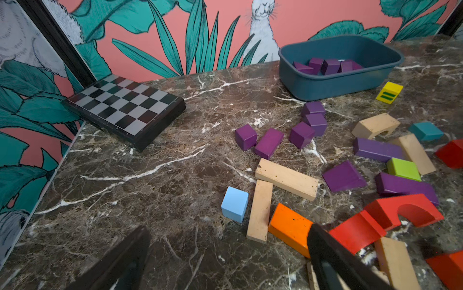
Input: Which is closer to the tips of the gripper's fingers, the yellow cube seen at column 391, row 90 or the purple brick seen at column 266, row 147?
A. the purple brick
B. the yellow cube
Output: A.
Input: Direction check: does moving the yellow cube seen at column 391, row 90 to the purple cube seen at column 302, row 133 mean going left or right in the image?
A. left
B. right
Output: A.
Input: Say the robot moves its gripper 8 centimeters forward in the direction it's pointing. Would the fingertips end up short of where they'd be level with the purple cube seen at column 302, row 133?
A. Yes
B. No
Output: A.
